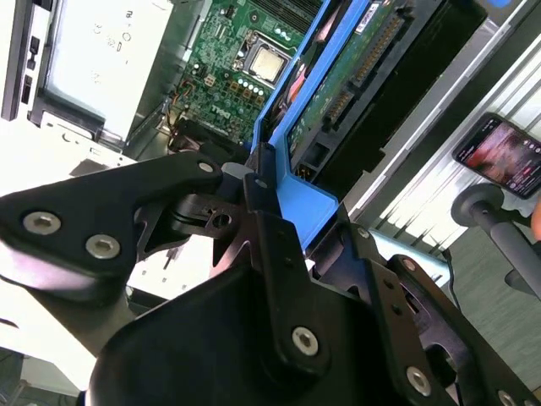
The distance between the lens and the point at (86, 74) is 0.285 metres.
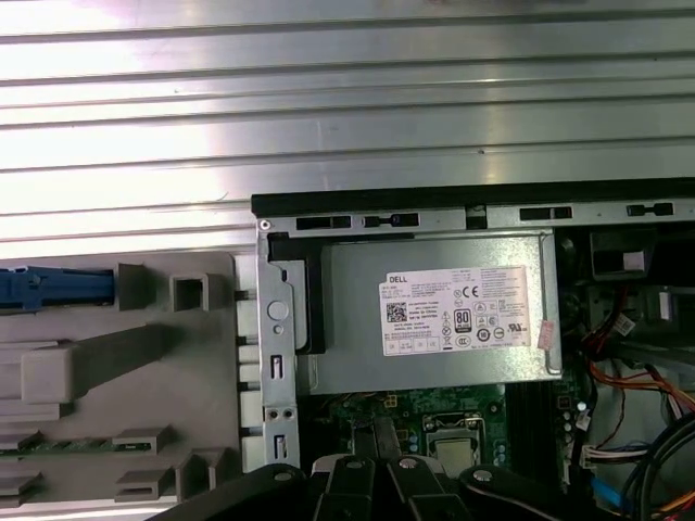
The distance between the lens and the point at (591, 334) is 0.329 metres.
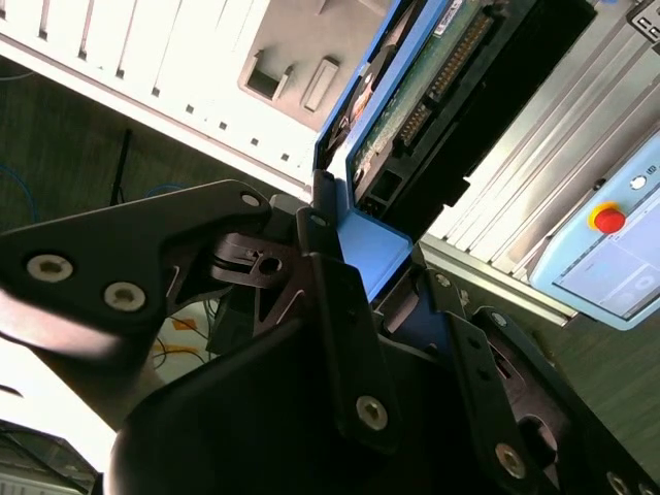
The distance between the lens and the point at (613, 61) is 0.430 metres.
